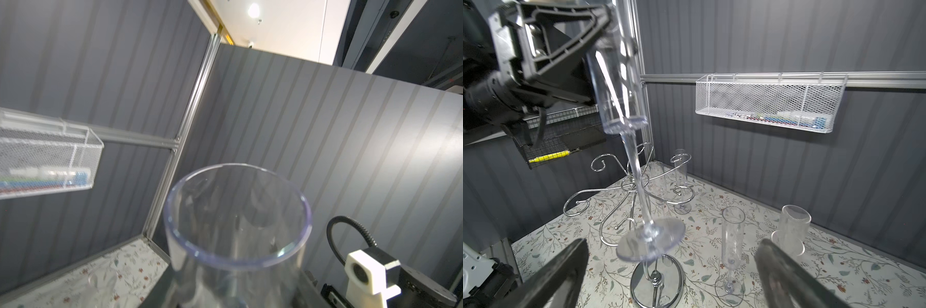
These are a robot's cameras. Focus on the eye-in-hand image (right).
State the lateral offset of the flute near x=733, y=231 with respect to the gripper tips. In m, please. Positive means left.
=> -0.126
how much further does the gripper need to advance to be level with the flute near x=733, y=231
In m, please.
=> 0.179
